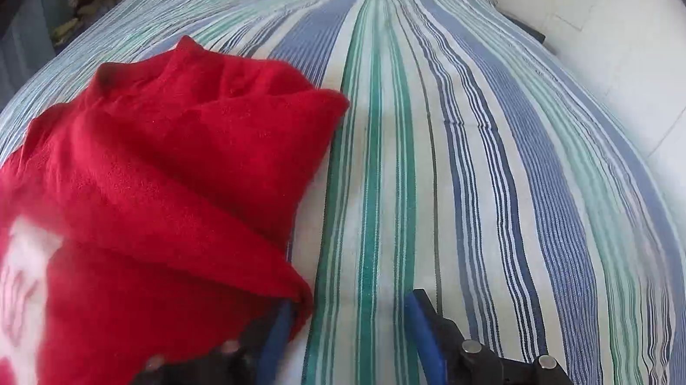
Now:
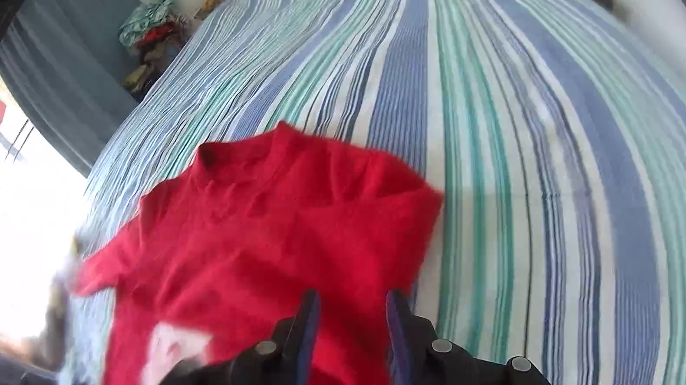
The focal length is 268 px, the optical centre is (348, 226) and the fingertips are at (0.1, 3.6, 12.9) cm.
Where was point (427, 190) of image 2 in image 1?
[320, 92]
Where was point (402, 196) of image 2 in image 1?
[293, 95]
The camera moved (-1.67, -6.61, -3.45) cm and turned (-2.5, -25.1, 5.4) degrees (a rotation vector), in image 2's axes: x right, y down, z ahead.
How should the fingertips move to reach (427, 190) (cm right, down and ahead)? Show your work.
Match in image 1: (320, 92)
Lens distortion: too large to triangulate
Estimated depth ≈ 17.2 cm
Right of the camera ≈ 5.3 cm
Down from the camera ≈ -2.4 cm
Offset = (right, down, depth) - fingertips = (5.3, -2.4, 17.2) - (0.1, 3.6, 12.9) = (5.2, -6.0, 4.3) cm
Is that point where the fingertips would close? no
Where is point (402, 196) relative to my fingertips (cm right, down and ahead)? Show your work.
Match in image 1: (293, 95)
Lens distortion: too large to triangulate
Estimated depth ≈ 17.1 cm
Right of the camera = (x - centre x) * depth / focal length = (402 - 348) * 17.1 / 268 = 3.4 cm
Down from the camera = (y - centre y) * depth / focal length = (196 - 226) * 17.1 / 268 = -1.9 cm
Offset = (right, down, depth) - fingertips = (3.4, -1.9, 17.1) - (0.1, 3.6, 12.9) = (3.3, -5.5, 4.2) cm
Is that point where the fingertips would close? no
